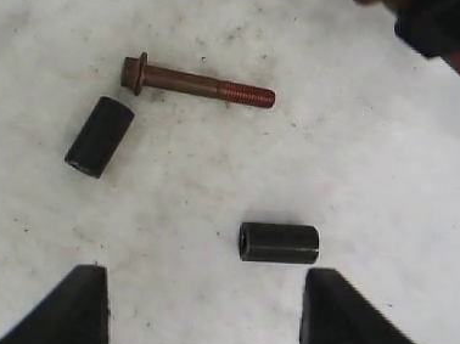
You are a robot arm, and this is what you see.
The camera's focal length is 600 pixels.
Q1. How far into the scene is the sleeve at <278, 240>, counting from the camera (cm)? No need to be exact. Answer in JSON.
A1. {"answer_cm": 27}

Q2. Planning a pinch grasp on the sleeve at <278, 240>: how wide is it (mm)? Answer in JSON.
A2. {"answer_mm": 17}

